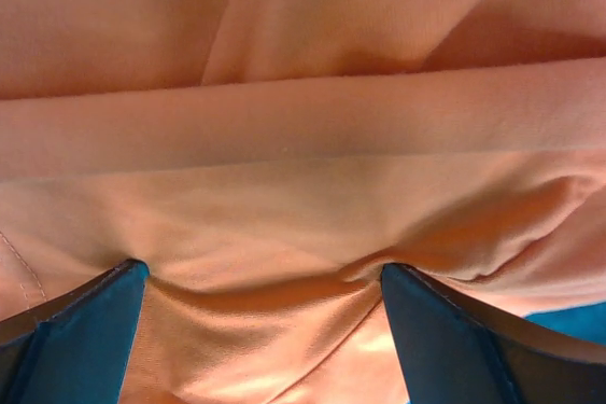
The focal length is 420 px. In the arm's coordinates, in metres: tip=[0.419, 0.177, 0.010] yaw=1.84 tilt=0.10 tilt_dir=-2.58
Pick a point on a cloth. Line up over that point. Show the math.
Cloth: pixel (267, 125)
Going straight down, the gripper lands at: (260, 270)
Offset right in the picture ~ 0.003 m
Offset up in the picture ~ 0.061 m
Picture right, in the arm's axes = (cos(yaw), sin(yaw)) = (cos(1.84), sin(1.84)) = (-0.266, 0.964)
Picture up, in the arm's axes = (-sin(yaw), cos(yaw)) = (-0.964, -0.266)
Move = offset right * picture right + offset up * picture up = 0.003 * (-0.266, 0.964) + 0.061 * (-0.964, -0.266) = (-0.060, -0.013) m
Goal = tip + move = (0.419, 0.177) + (-0.060, -0.013) = (0.359, 0.164) m
Distance to move = sqrt((-0.060)**2 + (-0.013)**2) = 0.061 m
Lined up before moving (within 0.02 m)? 0.061 >= 0.02, so no
